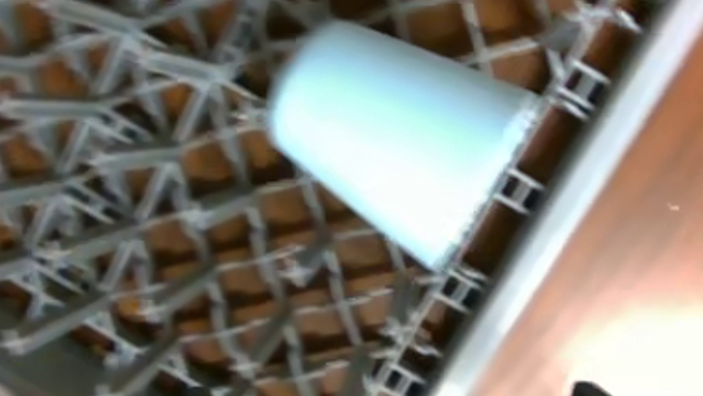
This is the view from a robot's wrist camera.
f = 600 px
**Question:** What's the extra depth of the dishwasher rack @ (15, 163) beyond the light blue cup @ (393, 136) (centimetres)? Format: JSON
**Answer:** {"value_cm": 18.1}

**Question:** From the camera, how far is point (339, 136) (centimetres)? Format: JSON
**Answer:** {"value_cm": 21.3}

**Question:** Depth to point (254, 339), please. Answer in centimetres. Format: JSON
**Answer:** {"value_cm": 37.5}

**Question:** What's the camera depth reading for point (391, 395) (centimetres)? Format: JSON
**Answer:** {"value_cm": 35.4}

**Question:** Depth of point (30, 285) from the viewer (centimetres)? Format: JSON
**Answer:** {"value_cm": 38.2}

